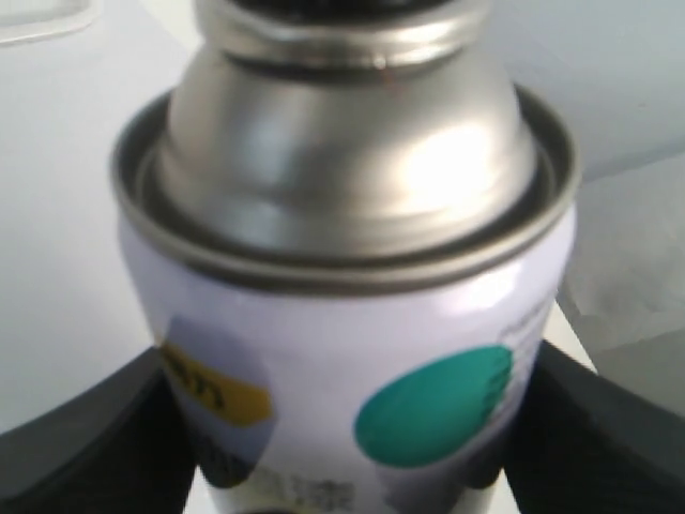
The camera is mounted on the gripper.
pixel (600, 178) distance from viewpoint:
0.544 m
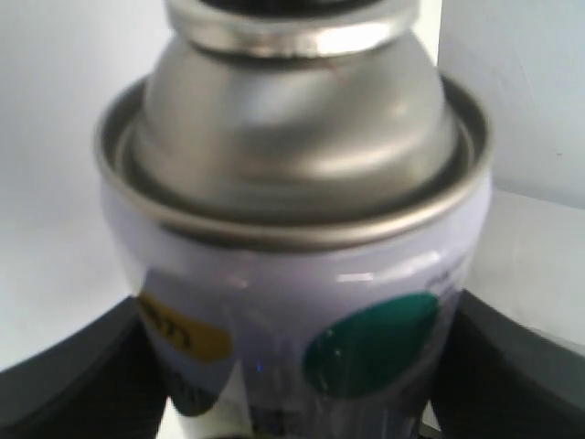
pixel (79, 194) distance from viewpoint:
0.172 m
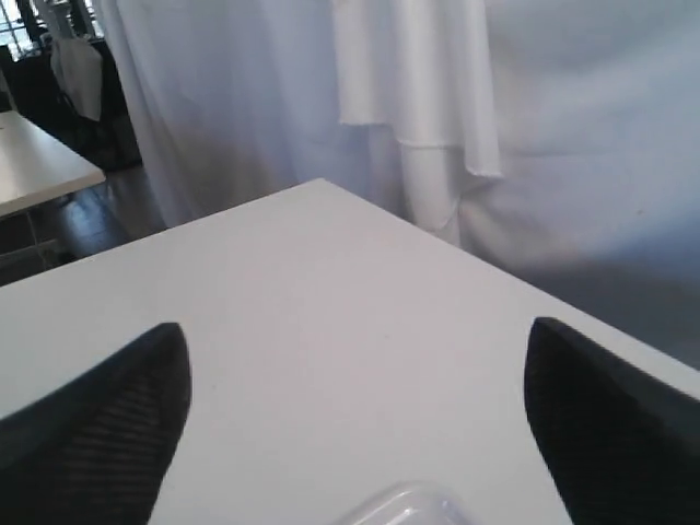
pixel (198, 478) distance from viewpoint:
0.396 m
